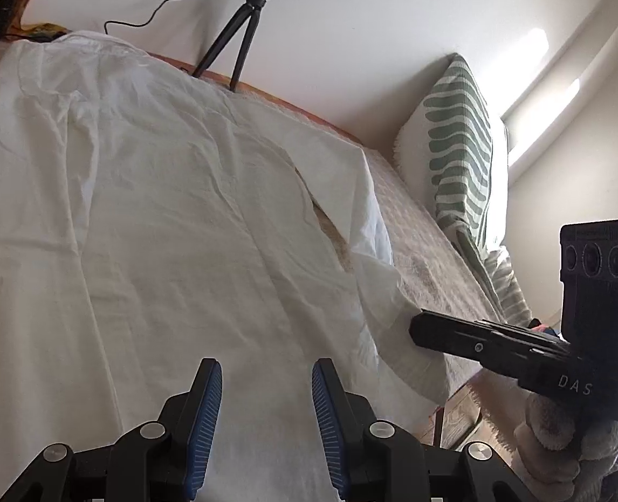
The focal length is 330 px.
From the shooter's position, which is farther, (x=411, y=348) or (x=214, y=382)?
(x=411, y=348)

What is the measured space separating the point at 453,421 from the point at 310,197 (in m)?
1.009

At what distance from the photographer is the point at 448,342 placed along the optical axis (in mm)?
158

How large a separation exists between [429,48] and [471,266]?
0.575 metres

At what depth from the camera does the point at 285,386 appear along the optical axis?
0.189 meters

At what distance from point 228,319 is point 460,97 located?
2.881 feet

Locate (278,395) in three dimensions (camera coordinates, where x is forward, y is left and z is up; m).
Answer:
(0.181, 0.017, -0.085)

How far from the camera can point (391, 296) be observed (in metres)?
0.185

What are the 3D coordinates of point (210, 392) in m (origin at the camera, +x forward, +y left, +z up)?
(0.101, 0.033, -0.048)

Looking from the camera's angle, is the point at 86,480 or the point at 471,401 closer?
the point at 86,480

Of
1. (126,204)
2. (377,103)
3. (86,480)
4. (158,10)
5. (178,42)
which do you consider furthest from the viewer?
(377,103)

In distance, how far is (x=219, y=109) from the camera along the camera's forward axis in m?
0.407

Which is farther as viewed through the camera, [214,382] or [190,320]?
[190,320]

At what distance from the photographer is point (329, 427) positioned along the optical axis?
0.285 feet

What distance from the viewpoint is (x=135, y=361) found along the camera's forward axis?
13.7 centimetres

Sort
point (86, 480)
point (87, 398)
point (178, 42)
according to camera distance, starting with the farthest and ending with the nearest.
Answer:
point (178, 42) → point (87, 398) → point (86, 480)

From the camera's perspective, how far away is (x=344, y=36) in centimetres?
62.0

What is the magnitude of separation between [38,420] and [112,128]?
0.253m

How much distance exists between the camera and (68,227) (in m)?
0.151

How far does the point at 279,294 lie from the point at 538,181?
1.532 m

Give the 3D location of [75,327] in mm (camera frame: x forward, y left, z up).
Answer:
(129, 113, -36)

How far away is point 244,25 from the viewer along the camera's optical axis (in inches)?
18.69

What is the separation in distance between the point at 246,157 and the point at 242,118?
147 mm
